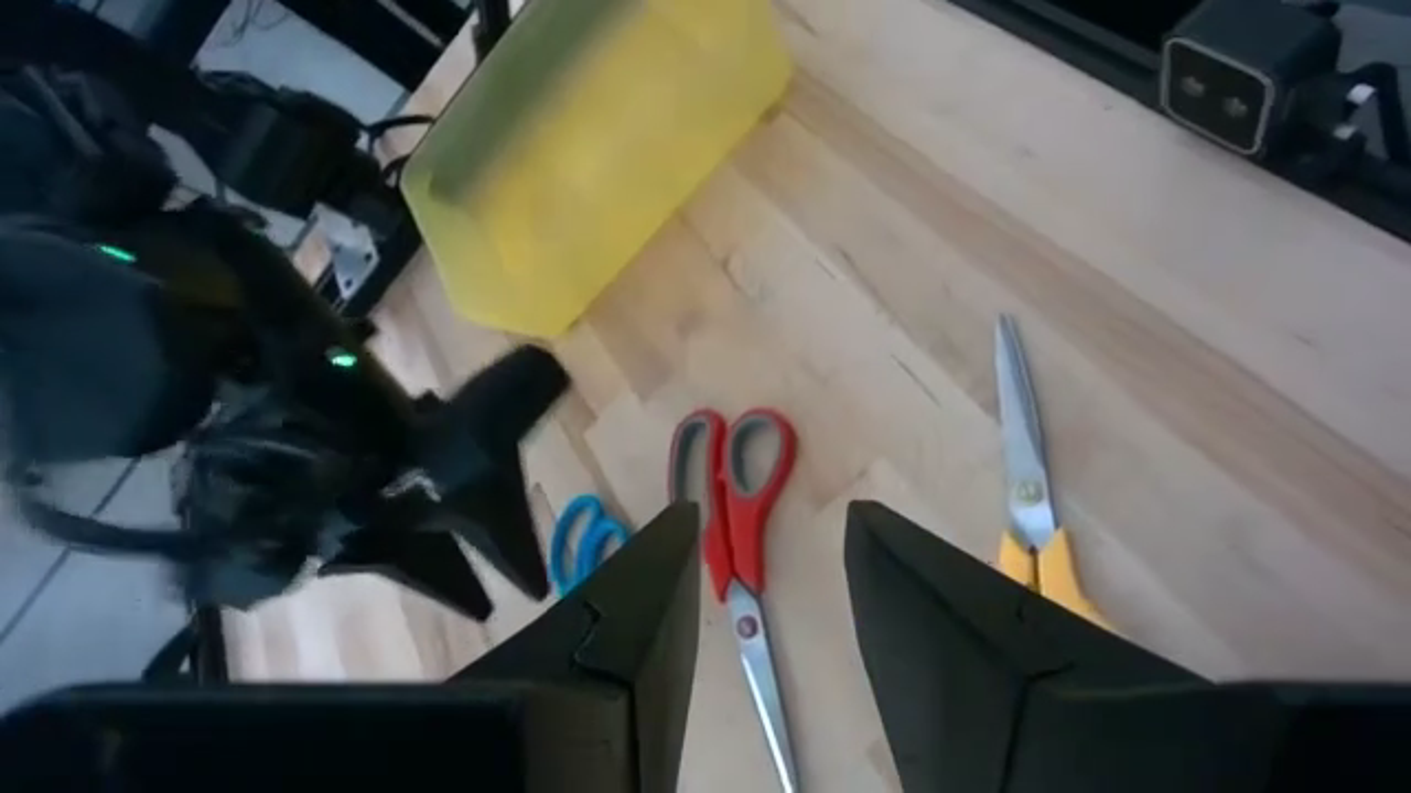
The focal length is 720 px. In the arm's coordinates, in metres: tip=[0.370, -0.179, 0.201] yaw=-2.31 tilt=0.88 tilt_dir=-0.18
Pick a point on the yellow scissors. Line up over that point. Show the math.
Yellow scissors: at (1037, 549)
Going straight down, the gripper lands at: (1036, 614)
Gap right in the picture ≈ 0.005 m
Gap up in the picture ≈ 0.025 m
Picture right, in the arm's axes = (cos(yaw), sin(yaw)) = (cos(-2.31), sin(-2.31)) = (-0.674, -0.739)
Picture up, in the arm's axes = (-sin(yaw), cos(yaw)) = (0.739, -0.674)
Move = gap right * picture right + gap up * picture up = 0.005 * (-0.674, -0.739) + 0.025 * (0.739, -0.674) = (0.015, -0.021) m
New position = tip + move = (0.370, -0.179) + (0.015, -0.021) = (0.385, -0.200) m
Distance to move = sqrt(0.015^2 + (-0.021)^2) = 0.026 m
Lined up before the move (within 0.02 m)? 0.026 >= 0.02, so no
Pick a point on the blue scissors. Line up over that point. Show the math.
Blue scissors: at (605, 529)
Going straight down, the gripper lands at: (1036, 614)
Gap right in the picture ≈ -0.221 m
Gap up in the picture ≈ 0.056 m
Picture right, in the arm's axes = (cos(yaw), sin(yaw)) = (cos(-2.31), sin(-2.31)) = (-0.674, -0.739)
Picture up, in the arm's axes = (-sin(yaw), cos(yaw)) = (0.739, -0.674)
Move = gap right * picture right + gap up * picture up = -0.221 * (-0.674, -0.739) + 0.056 * (0.739, -0.674) = (0.190, 0.126) m
New position = tip + move = (0.370, -0.179) + (0.190, 0.126) = (0.560, -0.053) m
Distance to move = sqrt(0.190^2 + 0.126^2) = 0.228 m
Lined up before the move (within 0.02 m)? 0.228 >= 0.02, so no
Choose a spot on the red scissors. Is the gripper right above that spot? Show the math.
Red scissors: at (737, 498)
Going straight down, the gripper lands at: (1036, 614)
Gap right in the picture ≈ -0.130 m
Gap up in the picture ≈ 0.061 m
Picture right, in the arm's axes = (cos(yaw), sin(yaw)) = (cos(-2.31), sin(-2.31)) = (-0.674, -0.739)
Picture up, in the arm's axes = (-sin(yaw), cos(yaw)) = (0.739, -0.674)
Move = gap right * picture right + gap up * picture up = -0.130 * (-0.674, -0.739) + 0.061 * (0.739, -0.674) = (0.133, 0.055) m
New position = tip + move = (0.370, -0.179) + (0.133, 0.055) = (0.503, -0.124) m
Distance to move = sqrt(0.133^2 + 0.055^2) = 0.144 m
Lined up (within 0.02 m)? 0.144 >= 0.02, so no
